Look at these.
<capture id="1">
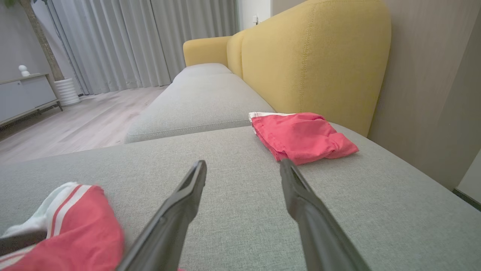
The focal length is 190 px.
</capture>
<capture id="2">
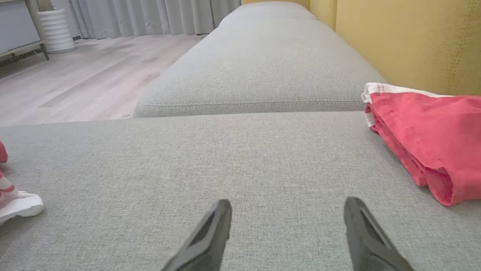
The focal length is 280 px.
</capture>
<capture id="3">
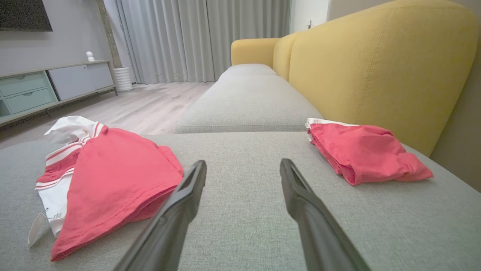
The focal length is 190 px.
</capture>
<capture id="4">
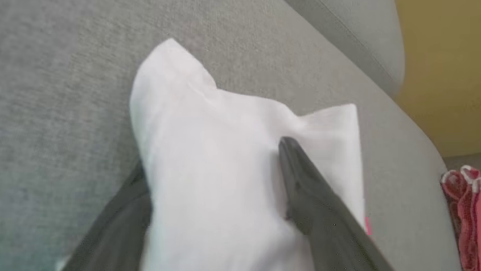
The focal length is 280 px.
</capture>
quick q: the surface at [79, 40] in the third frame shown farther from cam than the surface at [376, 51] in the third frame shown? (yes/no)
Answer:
yes
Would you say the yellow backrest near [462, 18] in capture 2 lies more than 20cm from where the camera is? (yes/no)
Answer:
yes
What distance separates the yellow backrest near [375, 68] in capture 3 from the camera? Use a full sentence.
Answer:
The range from the camera to the yellow backrest near [375, 68] in capture 3 is 47.8cm.
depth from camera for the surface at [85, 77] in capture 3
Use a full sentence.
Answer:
The z-distance from the camera to the surface at [85, 77] in capture 3 is 214.5cm.
